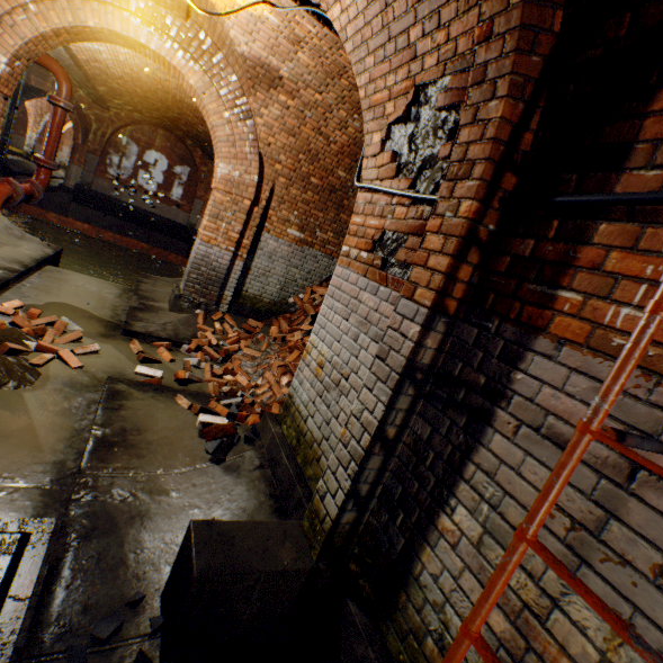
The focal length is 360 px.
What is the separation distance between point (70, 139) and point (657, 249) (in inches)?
1667

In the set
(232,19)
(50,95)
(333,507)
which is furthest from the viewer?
(50,95)

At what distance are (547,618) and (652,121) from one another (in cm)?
176

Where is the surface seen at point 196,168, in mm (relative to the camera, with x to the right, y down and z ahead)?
(-7259, -8788, 19313)

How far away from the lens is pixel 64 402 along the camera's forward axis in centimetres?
361

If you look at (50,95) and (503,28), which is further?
(50,95)

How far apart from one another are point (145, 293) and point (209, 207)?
243cm

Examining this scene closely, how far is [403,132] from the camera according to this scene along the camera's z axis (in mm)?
2550

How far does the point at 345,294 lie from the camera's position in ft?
9.73

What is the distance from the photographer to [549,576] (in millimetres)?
1259

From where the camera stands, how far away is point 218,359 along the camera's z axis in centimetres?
604

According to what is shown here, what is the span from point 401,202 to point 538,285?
125 centimetres

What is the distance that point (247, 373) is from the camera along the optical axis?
5.95m

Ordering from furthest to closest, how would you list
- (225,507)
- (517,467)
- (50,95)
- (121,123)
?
(121,123)
(50,95)
(225,507)
(517,467)

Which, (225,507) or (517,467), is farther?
(225,507)

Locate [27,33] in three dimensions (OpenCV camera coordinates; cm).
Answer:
(-424, -416, 500)

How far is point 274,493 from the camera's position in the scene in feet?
9.27

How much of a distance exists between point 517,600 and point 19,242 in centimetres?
968

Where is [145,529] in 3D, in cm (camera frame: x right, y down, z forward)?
(-126, 134, 247)

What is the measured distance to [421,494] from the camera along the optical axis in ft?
5.95

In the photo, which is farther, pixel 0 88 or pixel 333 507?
pixel 0 88

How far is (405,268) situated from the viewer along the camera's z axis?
2331 millimetres

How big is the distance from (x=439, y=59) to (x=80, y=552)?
369 centimetres
